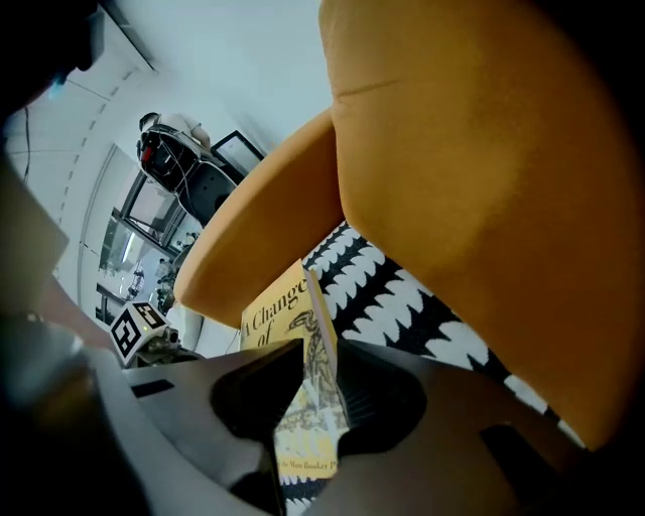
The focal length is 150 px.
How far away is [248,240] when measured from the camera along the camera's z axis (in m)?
0.250

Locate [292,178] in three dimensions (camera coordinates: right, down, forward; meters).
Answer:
(-0.050, -0.131, 0.229)

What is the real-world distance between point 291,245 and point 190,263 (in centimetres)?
20.7

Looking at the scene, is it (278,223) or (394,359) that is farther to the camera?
(278,223)

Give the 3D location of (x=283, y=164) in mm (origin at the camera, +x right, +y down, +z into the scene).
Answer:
(-63, -151, 218)

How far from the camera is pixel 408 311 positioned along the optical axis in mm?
123

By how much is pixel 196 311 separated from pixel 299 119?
0.799m

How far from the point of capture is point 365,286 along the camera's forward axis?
0.552 feet

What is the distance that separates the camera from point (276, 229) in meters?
0.261

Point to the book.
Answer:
(277,317)

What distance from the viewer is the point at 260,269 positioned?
0.285 m

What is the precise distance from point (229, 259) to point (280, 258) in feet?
0.315

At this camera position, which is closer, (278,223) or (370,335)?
(370,335)

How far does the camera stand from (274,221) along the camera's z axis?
25.2 centimetres

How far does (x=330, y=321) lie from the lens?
0.164 meters

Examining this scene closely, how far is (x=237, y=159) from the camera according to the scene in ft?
3.898

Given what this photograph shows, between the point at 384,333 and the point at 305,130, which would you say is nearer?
the point at 384,333

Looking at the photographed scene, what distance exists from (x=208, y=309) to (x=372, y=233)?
0.350 metres
